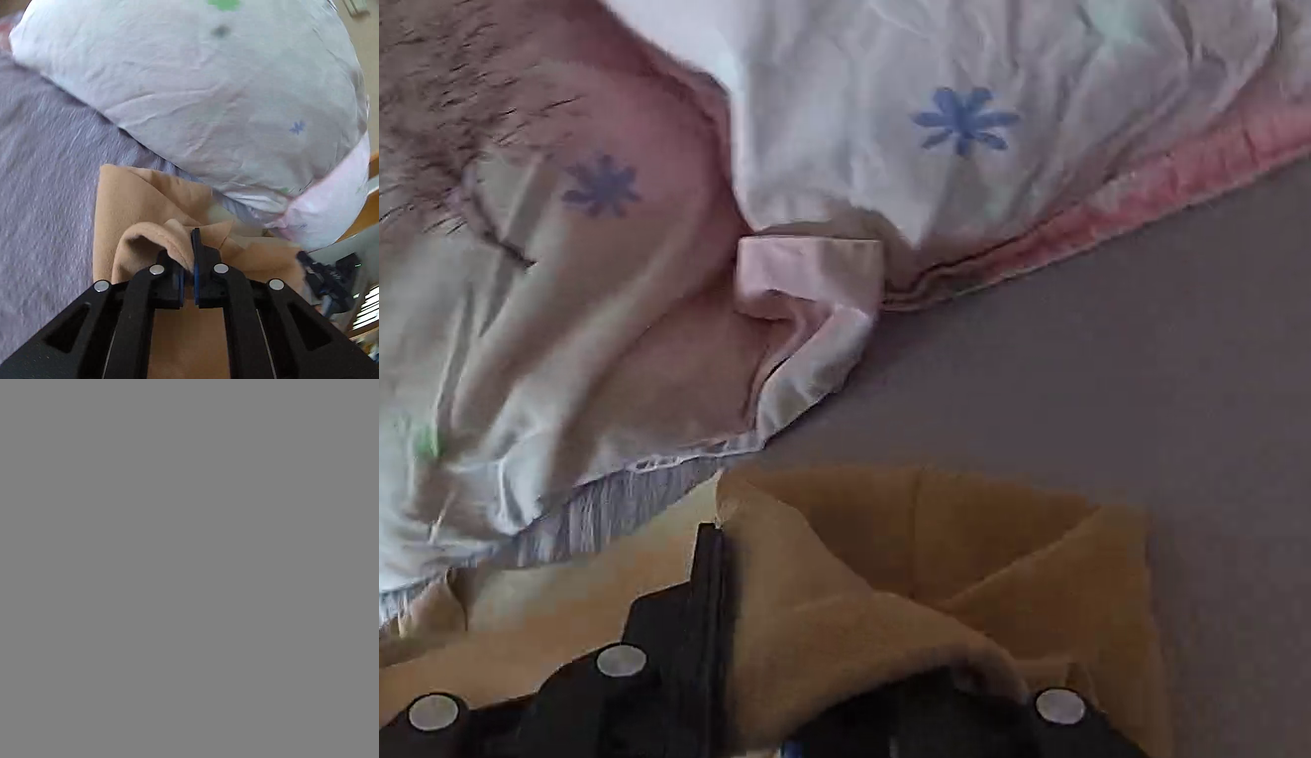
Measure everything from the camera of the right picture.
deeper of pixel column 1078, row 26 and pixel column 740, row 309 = pixel column 740, row 309
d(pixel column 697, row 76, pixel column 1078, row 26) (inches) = 4.6
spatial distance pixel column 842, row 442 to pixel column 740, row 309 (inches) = 2.2
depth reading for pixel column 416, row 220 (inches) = 6.6
